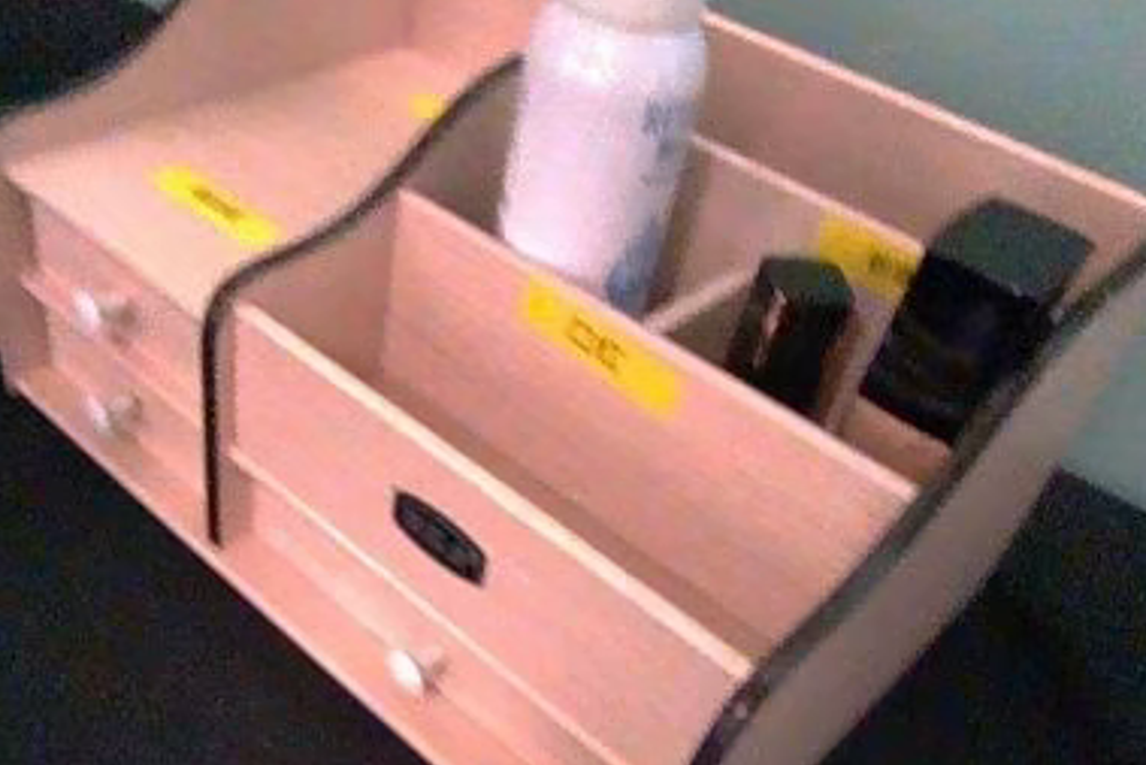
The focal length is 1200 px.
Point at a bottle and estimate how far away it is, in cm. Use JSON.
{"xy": [618, 52], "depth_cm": 26.9}
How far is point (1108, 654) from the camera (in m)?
0.369
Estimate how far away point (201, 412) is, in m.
0.326
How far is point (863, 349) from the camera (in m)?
0.308
